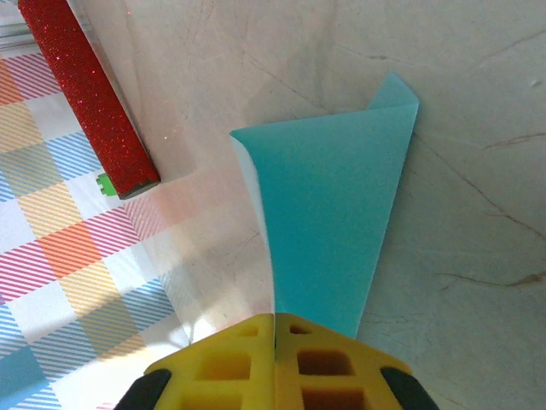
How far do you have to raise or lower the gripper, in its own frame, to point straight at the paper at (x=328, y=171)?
up by 4.2 centimeters

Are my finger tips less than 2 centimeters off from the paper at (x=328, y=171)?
no

